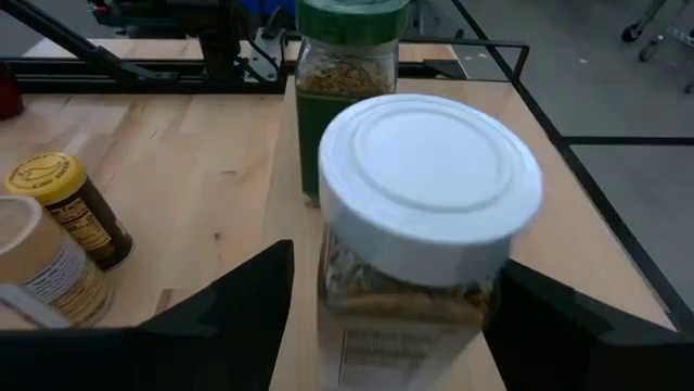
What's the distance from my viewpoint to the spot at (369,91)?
141 mm
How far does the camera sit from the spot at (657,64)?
2396 mm
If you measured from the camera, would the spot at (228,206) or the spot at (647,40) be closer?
The spot at (228,206)
